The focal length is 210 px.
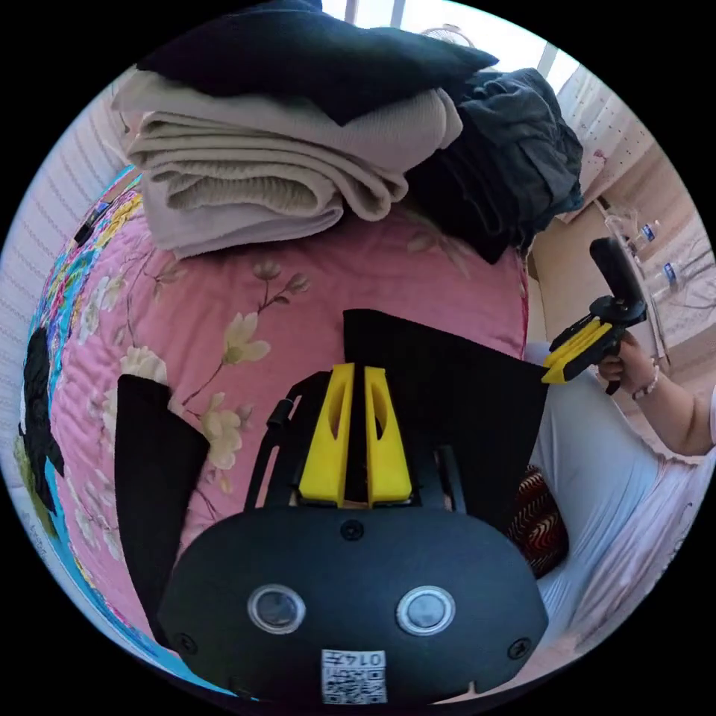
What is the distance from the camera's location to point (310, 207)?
147mm

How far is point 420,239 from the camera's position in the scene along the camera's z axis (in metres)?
0.25

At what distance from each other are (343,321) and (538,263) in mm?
1718

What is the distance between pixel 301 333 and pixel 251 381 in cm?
7.0

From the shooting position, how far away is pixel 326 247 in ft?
0.75

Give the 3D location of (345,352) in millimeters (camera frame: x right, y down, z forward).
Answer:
(-15, -12, 202)

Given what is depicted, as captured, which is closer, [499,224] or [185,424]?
[185,424]

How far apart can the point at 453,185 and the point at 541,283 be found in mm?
1445

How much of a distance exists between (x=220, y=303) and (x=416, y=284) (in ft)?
0.76

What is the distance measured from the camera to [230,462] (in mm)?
173

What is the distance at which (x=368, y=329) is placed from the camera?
21.5 cm

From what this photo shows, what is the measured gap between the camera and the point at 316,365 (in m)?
0.20

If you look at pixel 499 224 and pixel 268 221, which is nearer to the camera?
pixel 268 221

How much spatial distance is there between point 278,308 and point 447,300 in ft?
0.64

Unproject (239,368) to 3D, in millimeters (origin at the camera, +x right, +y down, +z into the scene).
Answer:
(-123, 4, 192)

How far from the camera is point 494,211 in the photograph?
20.1cm

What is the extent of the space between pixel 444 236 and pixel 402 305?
146 mm

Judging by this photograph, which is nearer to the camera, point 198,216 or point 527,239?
point 198,216

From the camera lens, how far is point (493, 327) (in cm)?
23.6

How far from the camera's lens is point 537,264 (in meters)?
1.10

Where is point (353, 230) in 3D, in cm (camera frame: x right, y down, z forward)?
(-1.1, -17.1, 23.8)
